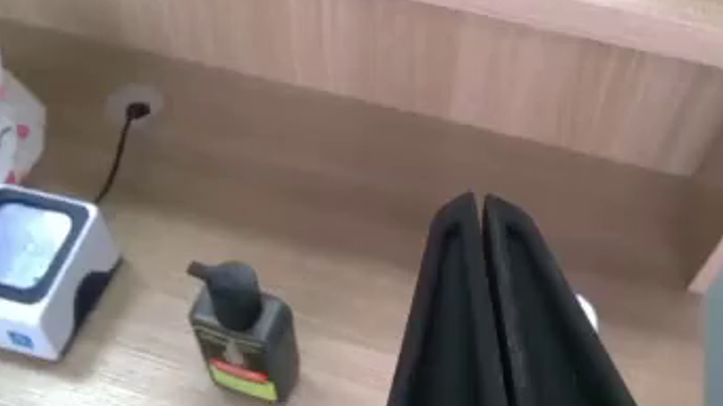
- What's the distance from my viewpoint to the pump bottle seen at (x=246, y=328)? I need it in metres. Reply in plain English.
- The camera is 0.447 m from the pump bottle seen at (x=246, y=328).
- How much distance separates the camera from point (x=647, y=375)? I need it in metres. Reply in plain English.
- Approximately 0.531 m.
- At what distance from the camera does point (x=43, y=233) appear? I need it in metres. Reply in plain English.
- 0.536 m from the camera.
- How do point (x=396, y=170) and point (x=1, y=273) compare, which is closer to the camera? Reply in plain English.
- Closer: point (x=1, y=273)
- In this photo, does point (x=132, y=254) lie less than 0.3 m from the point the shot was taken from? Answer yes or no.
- No
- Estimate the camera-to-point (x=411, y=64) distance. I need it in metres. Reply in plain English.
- Estimated at 0.645 m.
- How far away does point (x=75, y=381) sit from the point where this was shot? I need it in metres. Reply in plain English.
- About 0.508 m.
